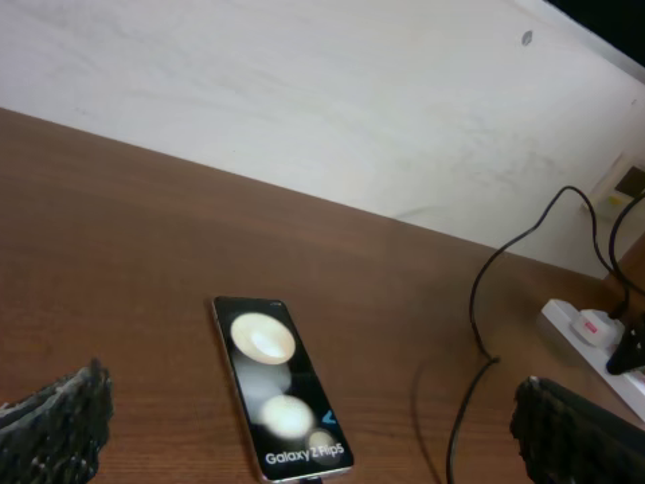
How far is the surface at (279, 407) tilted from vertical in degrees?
89

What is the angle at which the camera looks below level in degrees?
26

